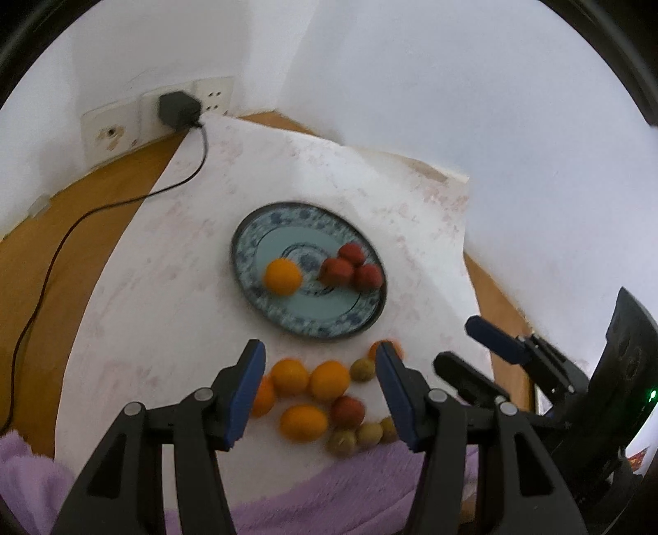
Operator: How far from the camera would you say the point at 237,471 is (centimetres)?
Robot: It's roughly 14.7 cm from the lens.
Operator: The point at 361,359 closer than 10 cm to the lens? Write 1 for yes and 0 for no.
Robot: 0
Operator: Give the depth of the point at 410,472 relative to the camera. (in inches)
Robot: About 7.3 in from the camera.
